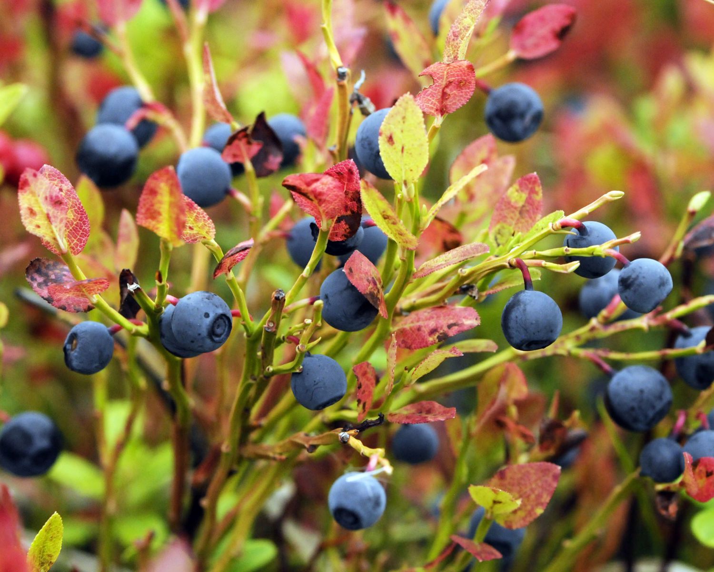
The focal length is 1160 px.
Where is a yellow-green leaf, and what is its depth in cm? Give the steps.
Pixel: (404, 141)
Opposite edges: (404, 94), (405, 184)
Size in the image = √((405 - 404)² + (184 - 94)²) = 90 px
True size ≈ 1.1 cm
Depth = focal length × true size / size in the image = 1160 × 1.1 / 90 = 14.2 cm
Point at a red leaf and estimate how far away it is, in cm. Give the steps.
Pixel: (434, 325)
Opposite edges: (396, 336), (478, 314)
Size in the image = √((478 - 396)² + (336 - 314)²) = 85 px
True size ≈ 1.1 cm
Depth = focal length × true size / size in the image = 1160 × 1.1 / 85 = 15.0 cm
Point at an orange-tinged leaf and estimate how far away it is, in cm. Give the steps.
Pixel: (53, 210)
Opposite edges: (28, 168), (78, 253)
Size in the image = √((78 - 28)² + (253 - 168)²) = 99 px
True size ≈ 1.2 cm
Depth = focal length × true size / size in the image = 1160 × 1.2 / 99 = 14.1 cm
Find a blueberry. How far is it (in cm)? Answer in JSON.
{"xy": [371, 144], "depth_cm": 16.0}
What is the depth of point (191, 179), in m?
0.18
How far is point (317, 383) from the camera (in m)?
0.15
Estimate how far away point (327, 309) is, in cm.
15.2
